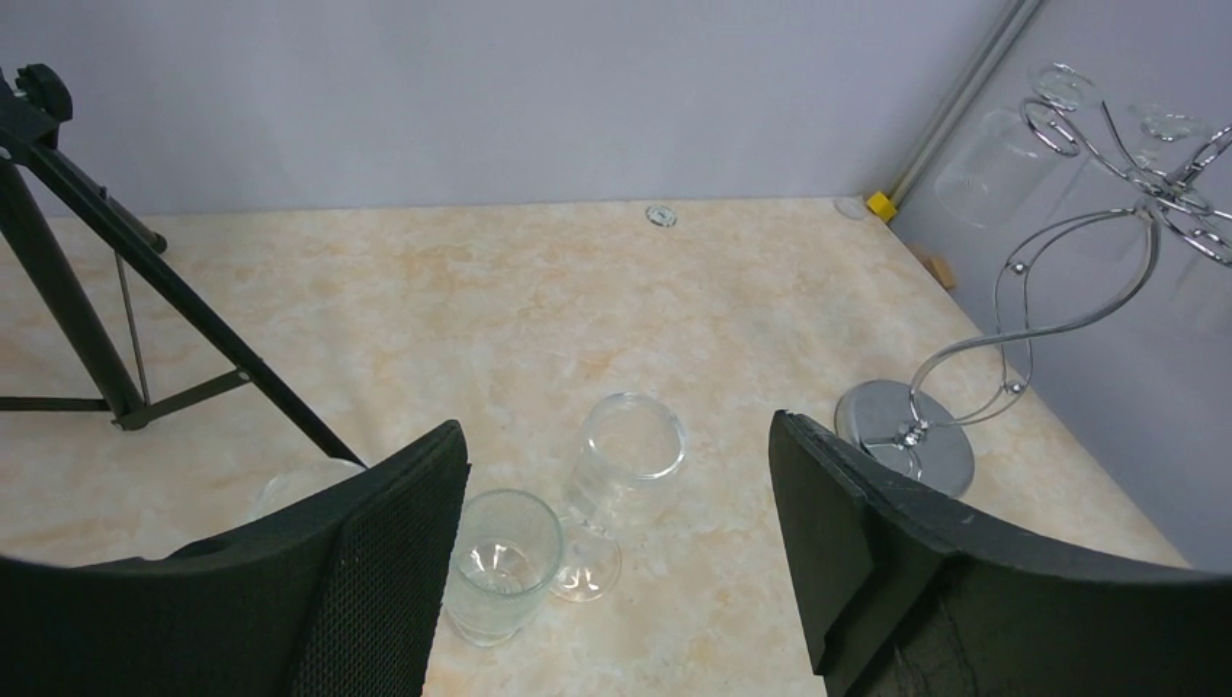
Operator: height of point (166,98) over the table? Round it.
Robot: 12 centimeters
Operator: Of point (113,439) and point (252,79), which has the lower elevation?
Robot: Point (113,439)
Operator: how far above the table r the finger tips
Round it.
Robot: 35 centimeters
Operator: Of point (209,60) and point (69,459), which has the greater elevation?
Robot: Point (209,60)
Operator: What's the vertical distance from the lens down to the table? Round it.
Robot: 47 centimeters
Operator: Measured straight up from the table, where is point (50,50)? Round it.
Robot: 16 centimeters
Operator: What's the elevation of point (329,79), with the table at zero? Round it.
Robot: 14 centimeters
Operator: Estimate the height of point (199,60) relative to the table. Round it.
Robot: 16 centimeters
